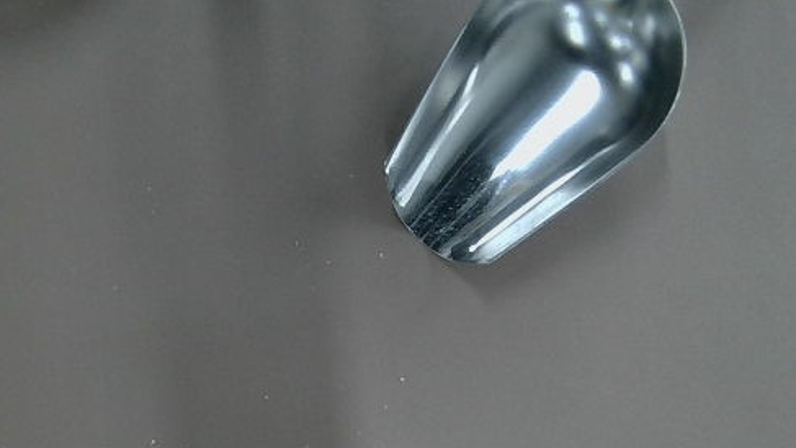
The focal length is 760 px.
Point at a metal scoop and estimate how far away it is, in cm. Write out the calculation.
Pixel: (559, 80)
Endpoints: (465, 26), (641, 146)
Size in the image = sqrt((641 - 465)^2 + (146 - 26)^2) = 213 px
True size: about 9.5 cm
Depth = focal length * true size / size in the image = 760 * 9.5 / 213 = 33.9 cm
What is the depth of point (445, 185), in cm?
35.9
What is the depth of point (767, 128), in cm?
35.9
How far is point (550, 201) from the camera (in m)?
0.345
